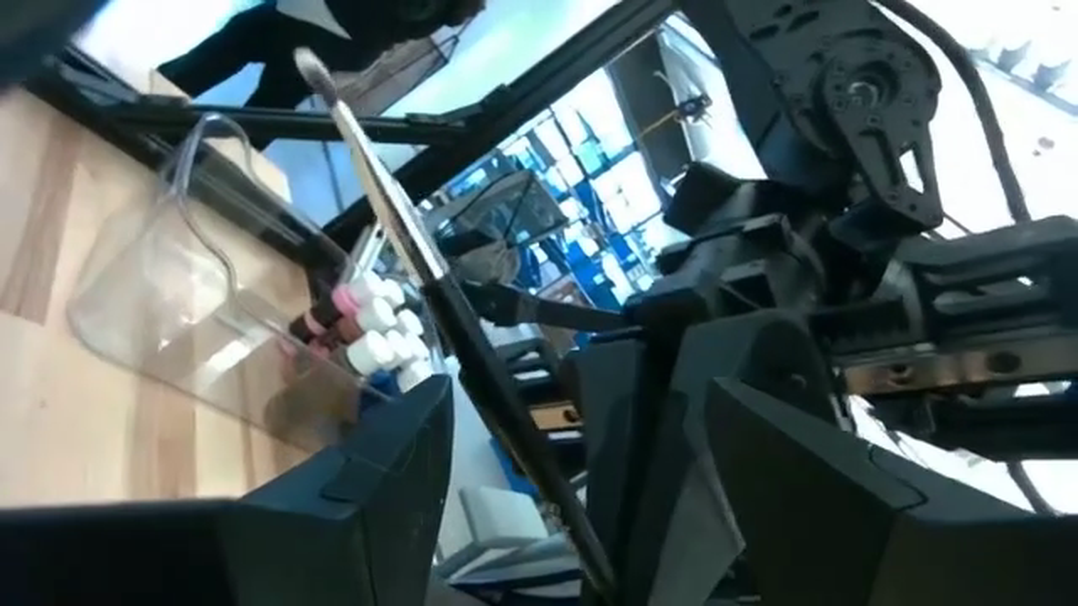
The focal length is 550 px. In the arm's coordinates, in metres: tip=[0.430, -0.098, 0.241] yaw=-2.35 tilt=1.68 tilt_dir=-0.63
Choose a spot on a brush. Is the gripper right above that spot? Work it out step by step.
Brush: at (484, 377)
Where the gripper would land: below the image
Offset right in the image: about -0.018 m
Offset up in the image: about -0.011 m, ignoring height (the point only appears above the landing spot because of the viewpoint)
Image right, in the arm's axes = (cos(yaw), sin(yaw)) = (cos(-2.35), sin(-2.35)) = (-0.703, -0.711)
Image up, in the arm's axes = (-sin(yaw), cos(yaw)) = (0.711, -0.703)
Move = offset right * image right + offset up * image up = -0.018 * (-0.703, -0.711) + (-0.011) * (0.711, -0.703) = (0.005, 0.021) m
Goal = tip + move = (0.430, -0.098) + (0.005, 0.021) = (0.435, -0.077) m
Distance to move = sqrt(0.005^2 + 0.021^2) = 0.022 m
Lined up (within 0.02 m)? 0.022 >= 0.02, so no
